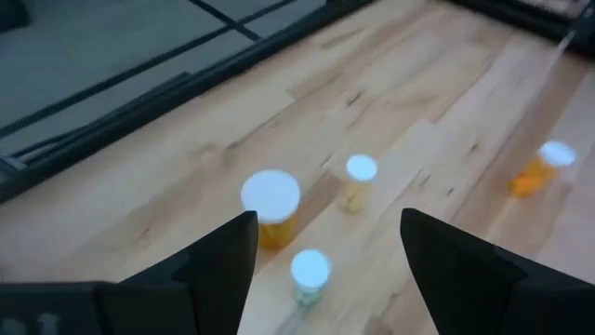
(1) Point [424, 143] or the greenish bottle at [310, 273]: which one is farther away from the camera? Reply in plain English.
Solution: Point [424, 143] sits farther back.
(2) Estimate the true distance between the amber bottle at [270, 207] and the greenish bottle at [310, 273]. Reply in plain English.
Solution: About 56 mm apart.
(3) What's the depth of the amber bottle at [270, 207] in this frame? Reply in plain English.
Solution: About 226 mm.
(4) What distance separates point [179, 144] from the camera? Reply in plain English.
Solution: Close to 343 mm.
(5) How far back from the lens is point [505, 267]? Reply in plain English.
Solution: Roughly 62 mm from the viewpoint.
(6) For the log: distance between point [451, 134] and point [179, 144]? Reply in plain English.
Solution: Roughly 325 mm.
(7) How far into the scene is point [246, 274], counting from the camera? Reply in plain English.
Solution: About 92 mm.
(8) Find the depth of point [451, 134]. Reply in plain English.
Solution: 369 mm from the camera.
